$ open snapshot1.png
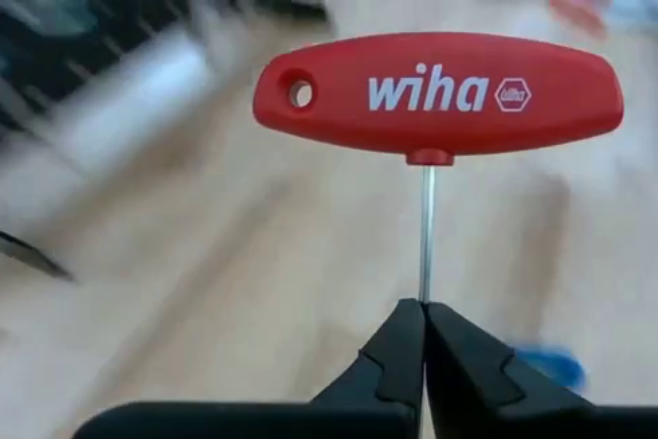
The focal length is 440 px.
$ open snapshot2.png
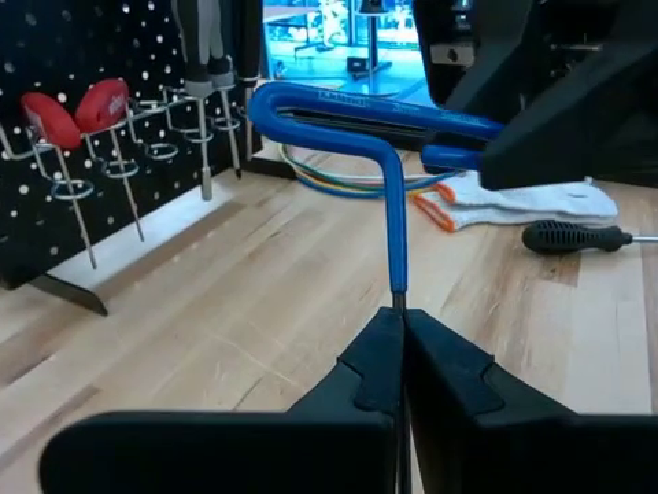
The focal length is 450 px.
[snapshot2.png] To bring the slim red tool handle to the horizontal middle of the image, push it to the right.
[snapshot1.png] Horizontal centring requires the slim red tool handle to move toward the left.
